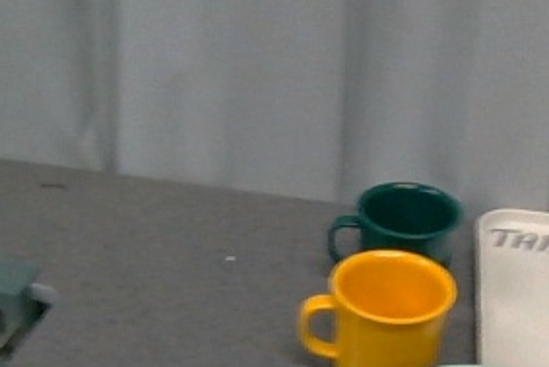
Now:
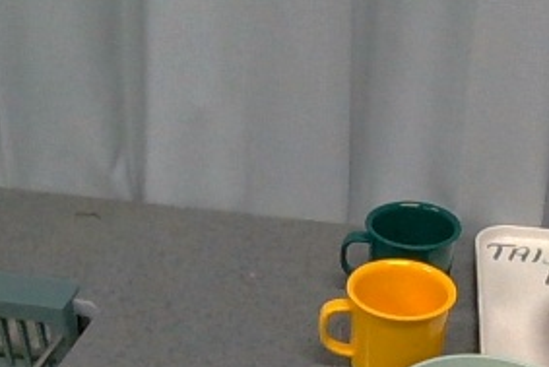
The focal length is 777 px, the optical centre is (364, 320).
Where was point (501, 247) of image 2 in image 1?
[506, 233]
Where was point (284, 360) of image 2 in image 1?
[261, 359]
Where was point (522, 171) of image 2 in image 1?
[531, 151]
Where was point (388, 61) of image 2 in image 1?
[387, 23]
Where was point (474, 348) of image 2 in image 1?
[472, 351]
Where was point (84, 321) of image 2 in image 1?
[43, 307]
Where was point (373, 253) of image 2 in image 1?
[363, 241]
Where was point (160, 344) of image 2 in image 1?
[124, 338]
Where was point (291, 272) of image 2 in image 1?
[274, 257]
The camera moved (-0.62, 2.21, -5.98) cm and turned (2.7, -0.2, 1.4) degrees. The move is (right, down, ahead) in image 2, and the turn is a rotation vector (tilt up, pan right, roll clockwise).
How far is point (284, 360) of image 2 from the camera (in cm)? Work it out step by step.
In image 1: (261, 359)
Lens distortion: small
With the camera's turn undone = (261, 359) rotated by (-2.7, 0.2, -1.4) degrees = (265, 398)
Disparity in y = 398 - 360 = 38 px
Pixels from centre = 398 - 320 = 78 px
Depth = (focal length * move down - pixels from centre * move ahead) / disparity = (777 * 2.21 - 78 * (-5.98)) / 38 = (1717.17 - (-466.44)) / 38 = 2183.61 / 38 = 57.5 cm
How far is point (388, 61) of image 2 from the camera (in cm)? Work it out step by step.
In image 1: (387, 23)
Lens distortion: small
With the camera's turn undone = (387, 23) rotated by (-2.7, 0.2, -1.4) degrees = (383, 64)
Disparity in x = 383 - 388 = -5 px, too small to triangulate
Depth ≈ 66.8 cm
